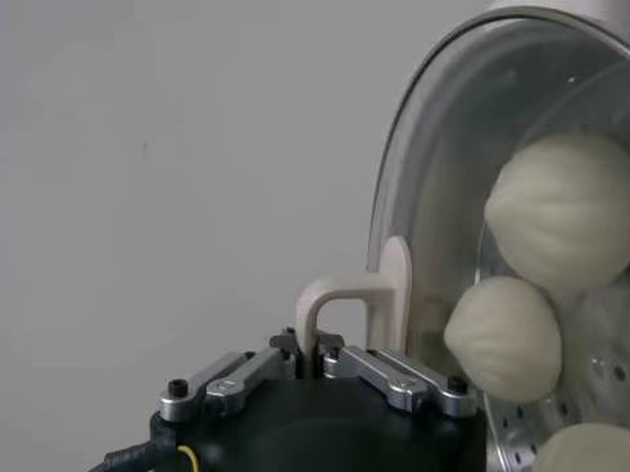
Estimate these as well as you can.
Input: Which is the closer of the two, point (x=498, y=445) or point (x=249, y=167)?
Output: point (x=498, y=445)
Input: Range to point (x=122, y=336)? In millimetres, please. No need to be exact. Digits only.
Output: 487
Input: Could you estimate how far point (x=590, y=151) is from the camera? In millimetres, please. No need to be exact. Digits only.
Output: 202
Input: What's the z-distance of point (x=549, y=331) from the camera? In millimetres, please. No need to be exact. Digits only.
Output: 242
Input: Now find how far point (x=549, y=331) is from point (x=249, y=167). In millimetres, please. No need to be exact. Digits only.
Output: 343
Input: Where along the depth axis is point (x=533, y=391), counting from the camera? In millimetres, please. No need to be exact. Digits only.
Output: 250
